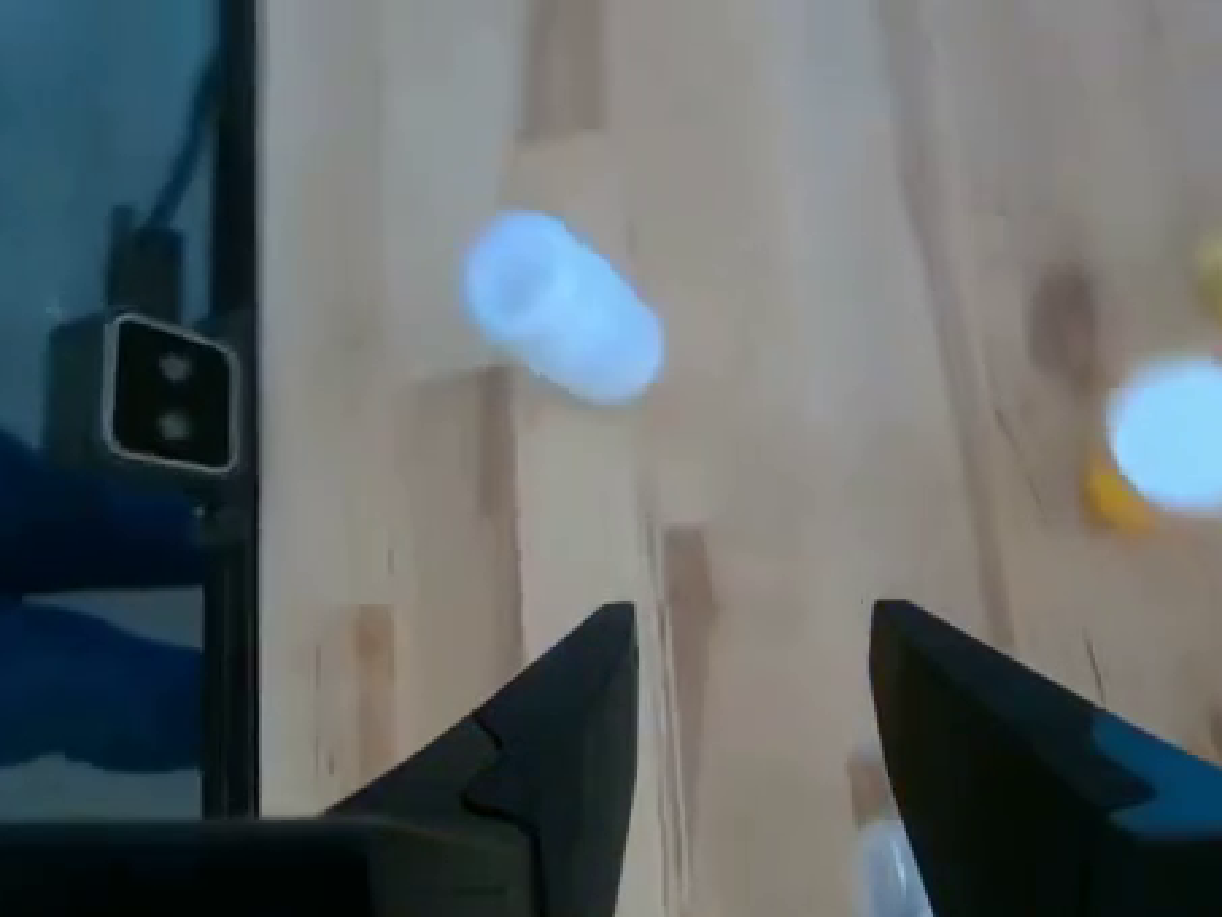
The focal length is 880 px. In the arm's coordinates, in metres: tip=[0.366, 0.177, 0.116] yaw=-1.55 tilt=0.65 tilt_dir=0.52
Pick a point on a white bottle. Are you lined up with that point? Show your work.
White bottle: at (565, 314)
Where the gripper would land if lowered straight down: (889, 650)
Error right in the picture ≈ -0.062 m
Error up in the picture ≈ 0.073 m
Picture right, in the arm's axes = (cos(yaw), sin(yaw)) = (cos(-1.55), sin(-1.55)) = (0.021, -1.000)
Picture up, in the arm's axes = (-sin(yaw), cos(yaw)) = (1.000, 0.021)
Move = error right × picture right + error up × picture up = -0.062 × (0.021, -1.000) + 0.073 × (1.000, 0.021) = (0.072, 0.064) m
New position = tip + move = (0.366, 0.177) + (0.072, 0.064) = (0.438, 0.241) m
Length of the move = √(0.072² + 0.064²) = 0.096 m
Lined up (within 0.02 m)? 0.096 ≥ 0.02, so no
